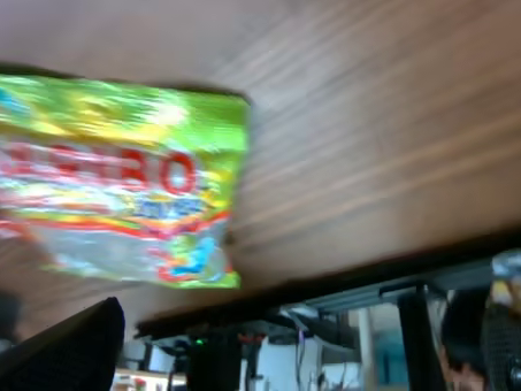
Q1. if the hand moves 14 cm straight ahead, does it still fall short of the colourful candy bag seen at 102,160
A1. nope

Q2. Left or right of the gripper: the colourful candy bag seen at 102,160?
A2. left

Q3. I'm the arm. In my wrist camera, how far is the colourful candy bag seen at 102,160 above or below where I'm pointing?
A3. up by 1.1 cm

